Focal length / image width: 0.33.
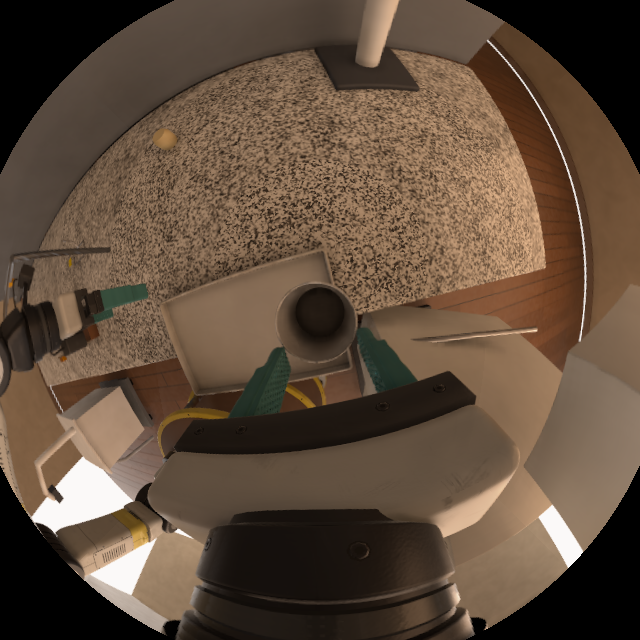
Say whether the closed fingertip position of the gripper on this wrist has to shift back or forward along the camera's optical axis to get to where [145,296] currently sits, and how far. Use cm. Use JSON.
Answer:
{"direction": "forward", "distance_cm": 6.4}

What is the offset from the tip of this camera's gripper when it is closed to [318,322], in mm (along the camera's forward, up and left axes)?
(75, 23, 4)

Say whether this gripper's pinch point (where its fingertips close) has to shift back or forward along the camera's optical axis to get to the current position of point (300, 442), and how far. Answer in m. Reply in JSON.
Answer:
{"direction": "back", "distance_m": 0.128}

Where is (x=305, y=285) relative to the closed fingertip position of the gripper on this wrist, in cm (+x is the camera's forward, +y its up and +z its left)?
(-0.3, 5.6, 1.5)

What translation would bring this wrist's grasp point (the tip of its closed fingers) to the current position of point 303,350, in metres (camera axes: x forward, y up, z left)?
(0.017, -0.003, 0.018)

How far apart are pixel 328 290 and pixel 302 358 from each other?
0.102m

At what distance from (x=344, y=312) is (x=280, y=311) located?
96 millimetres

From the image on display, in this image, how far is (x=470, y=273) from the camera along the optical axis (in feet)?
1.476

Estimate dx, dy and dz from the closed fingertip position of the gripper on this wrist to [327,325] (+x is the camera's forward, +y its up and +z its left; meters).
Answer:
(0.075, 0.020, -0.007)

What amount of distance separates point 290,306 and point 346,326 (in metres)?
0.063

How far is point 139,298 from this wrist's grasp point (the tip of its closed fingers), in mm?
282

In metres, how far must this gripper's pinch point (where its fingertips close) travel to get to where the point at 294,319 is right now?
0.078

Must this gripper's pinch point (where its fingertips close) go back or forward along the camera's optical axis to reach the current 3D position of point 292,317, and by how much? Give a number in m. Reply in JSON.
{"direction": "forward", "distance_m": 0.057}

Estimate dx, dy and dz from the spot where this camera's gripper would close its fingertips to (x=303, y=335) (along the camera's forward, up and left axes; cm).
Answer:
(5.9, 0.9, 2.1)

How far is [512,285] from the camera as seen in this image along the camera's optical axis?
1.209 meters

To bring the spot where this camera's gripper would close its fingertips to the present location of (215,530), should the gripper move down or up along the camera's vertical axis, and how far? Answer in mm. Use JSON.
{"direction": "down", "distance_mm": 19}

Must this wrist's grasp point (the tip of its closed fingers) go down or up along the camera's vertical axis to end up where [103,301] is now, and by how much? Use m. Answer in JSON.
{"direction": "up", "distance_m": 0.049}

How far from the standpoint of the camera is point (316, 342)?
236 millimetres

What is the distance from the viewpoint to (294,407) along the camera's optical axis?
2.199ft

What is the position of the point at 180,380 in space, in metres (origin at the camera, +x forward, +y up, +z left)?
(1.420, -0.493, 1.138)
